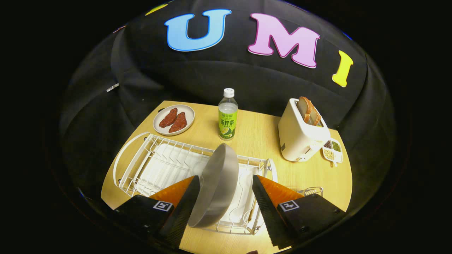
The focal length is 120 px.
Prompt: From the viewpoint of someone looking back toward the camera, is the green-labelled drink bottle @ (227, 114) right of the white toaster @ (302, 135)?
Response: Yes.

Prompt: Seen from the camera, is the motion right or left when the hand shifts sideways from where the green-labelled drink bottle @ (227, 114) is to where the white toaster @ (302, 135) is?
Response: Right.

